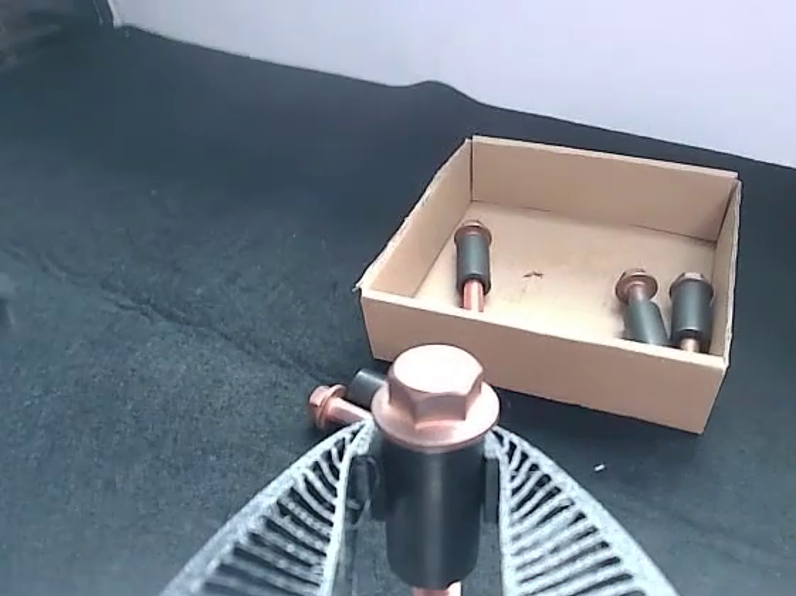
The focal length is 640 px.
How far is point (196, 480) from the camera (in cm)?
27.3
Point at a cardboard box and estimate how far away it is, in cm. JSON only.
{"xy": [575, 216], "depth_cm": 38.3}
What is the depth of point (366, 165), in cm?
46.1
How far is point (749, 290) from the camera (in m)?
0.349
